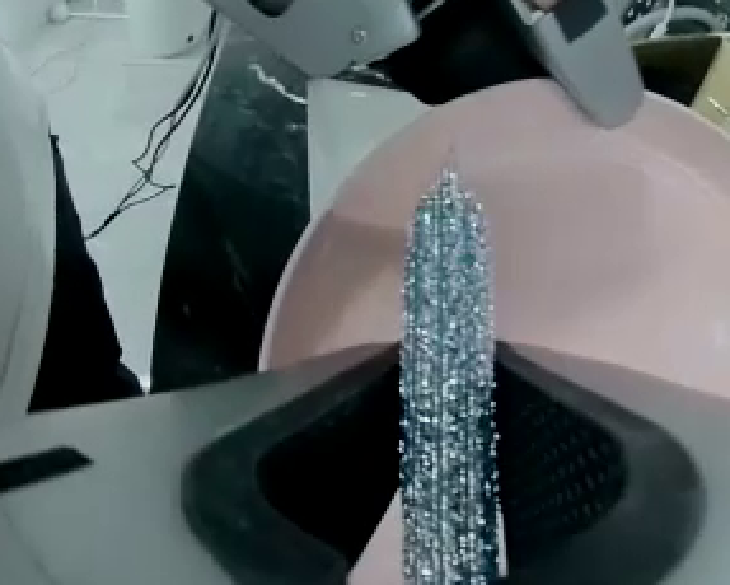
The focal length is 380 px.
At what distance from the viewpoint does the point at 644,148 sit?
0.14 metres

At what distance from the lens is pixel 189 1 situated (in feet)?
4.44

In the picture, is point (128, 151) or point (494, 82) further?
point (128, 151)

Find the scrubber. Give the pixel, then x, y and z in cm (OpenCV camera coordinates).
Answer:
(446, 357), at (2.0, 1.7, 9.9)

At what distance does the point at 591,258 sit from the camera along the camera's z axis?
17.1 centimetres

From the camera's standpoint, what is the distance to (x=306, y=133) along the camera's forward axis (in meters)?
0.31

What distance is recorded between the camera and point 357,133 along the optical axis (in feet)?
1.09

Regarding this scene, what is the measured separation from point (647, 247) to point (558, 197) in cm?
5.7

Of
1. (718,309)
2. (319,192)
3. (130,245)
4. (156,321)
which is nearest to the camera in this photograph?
(718,309)

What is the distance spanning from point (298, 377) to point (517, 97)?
0.431ft

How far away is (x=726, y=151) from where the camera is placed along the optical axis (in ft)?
0.40

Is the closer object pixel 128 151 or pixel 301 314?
pixel 301 314

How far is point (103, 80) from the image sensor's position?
4.873 feet

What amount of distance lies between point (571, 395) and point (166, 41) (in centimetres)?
201.3

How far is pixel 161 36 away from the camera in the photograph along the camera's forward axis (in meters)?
1.43

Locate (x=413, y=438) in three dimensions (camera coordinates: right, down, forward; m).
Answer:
(0.011, 0.037, 0.100)

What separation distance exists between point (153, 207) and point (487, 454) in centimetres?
153.3

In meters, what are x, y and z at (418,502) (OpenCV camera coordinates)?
(0.011, 0.054, 0.100)
